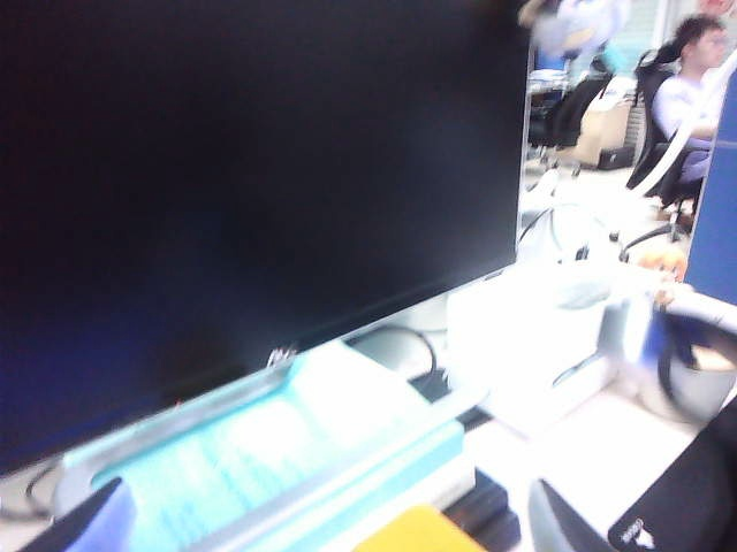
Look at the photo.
white box position in the image	(x=541, y=346)
Euclidean the spot at (x=682, y=321)–the black screen at pixel (x=255, y=173)	23.1cm
the spot at (x=150, y=476) distance from the spot at (x=522, y=384)	34.0cm
